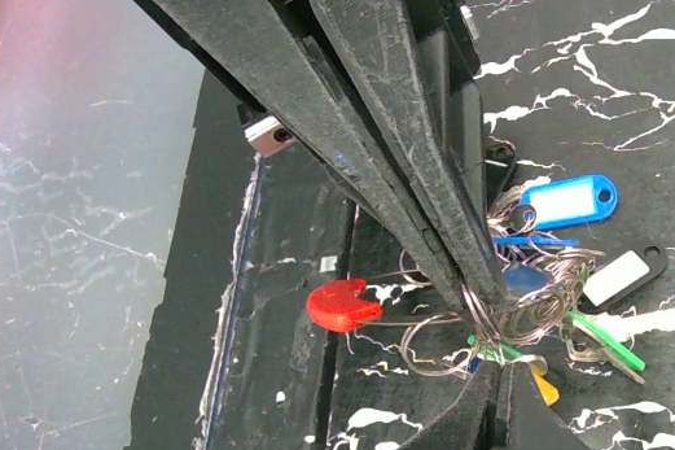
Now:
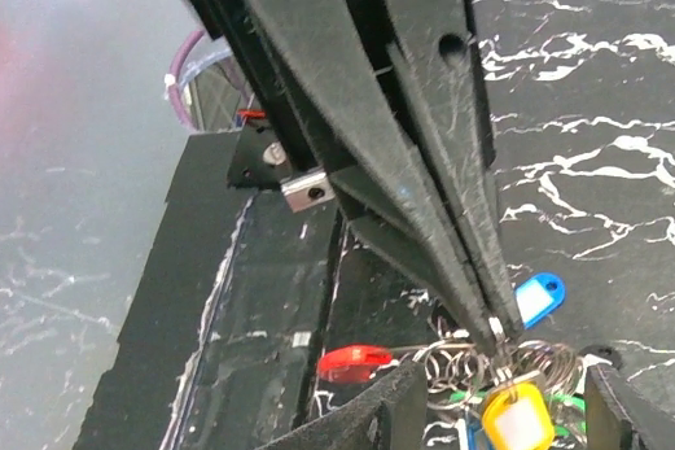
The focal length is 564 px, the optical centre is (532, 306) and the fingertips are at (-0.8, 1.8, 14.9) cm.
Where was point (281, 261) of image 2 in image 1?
[305, 180]
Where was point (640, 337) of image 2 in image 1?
out of view
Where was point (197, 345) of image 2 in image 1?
[231, 276]
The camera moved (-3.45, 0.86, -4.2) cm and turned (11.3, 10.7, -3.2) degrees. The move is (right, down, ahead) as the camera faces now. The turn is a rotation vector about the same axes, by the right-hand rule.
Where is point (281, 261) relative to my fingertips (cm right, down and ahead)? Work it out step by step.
Same point in image 1: (305, 180)
Lens distortion: small
With the camera's turn undone = (305, 180) rotated by (-11.3, -10.7, 3.2) degrees = (185, 271)
Disparity in x = 185 - 281 = -96 px
Pixels from centre = 185 - 532 = -347 px
Depth = (focal length * move right - pixels from centre * move ahead) / disparity = (564 * (-3.45) - (-347) * (-4.2)) / (-96) = (-1945.8 - 1457.4) / (-96) = -3403.2 / (-96) = 35.4 cm
Right of the camera = (x - centre x) * depth / focal length = (281 - 532) * 35.4 / 564 = -15.8 cm
Down from the camera = (y - centre y) * depth / focal length = (261 - 306) * 35.4 / 564 = -2.8 cm
From the fingertips = (right, down, depth) - fingertips = (-15.8, -2.8, 35.4) - (-0.8, 1.8, 14.9) = (-15.0, -4.6, 20.5) cm
Would closing now pinch that exact spot? no
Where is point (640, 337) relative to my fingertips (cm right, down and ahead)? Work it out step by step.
Same point in image 1: out of view, so can't triangulate
Depth: about 30.4 cm
Right of the camera = (x - centre x) * depth / focal length = (640 - 532) * 30.4 / 564 = 5.8 cm
Down from the camera = (y - centre y) * depth / focal length = (337 - 306) * 30.4 / 564 = 1.7 cm
From the fingertips = (right, down, depth) - fingertips = (5.8, 1.7, 30.4) - (-0.8, 1.8, 14.9) = (6.6, -0.1, 15.5) cm
Would closing now pinch that exact spot? no
